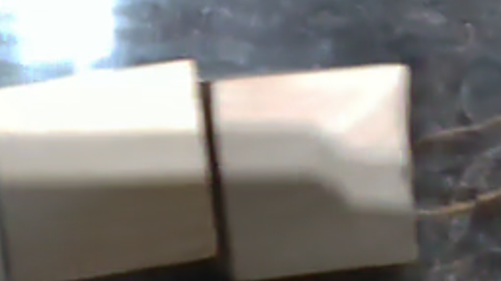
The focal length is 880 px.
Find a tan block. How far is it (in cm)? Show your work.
Location: (312, 127)
Edge pixels: (308, 72), (327, 270)
Span in the image = √((327 - 308)² + (270 - 72)²) = 199 px
Actual span ≈ 4.8 cm
Depth = focal length × actual span / span in the image = 880 × 4.8 / 199 = 21.2 cm
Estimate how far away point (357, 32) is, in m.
0.258
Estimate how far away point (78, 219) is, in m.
0.208
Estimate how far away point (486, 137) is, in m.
0.267
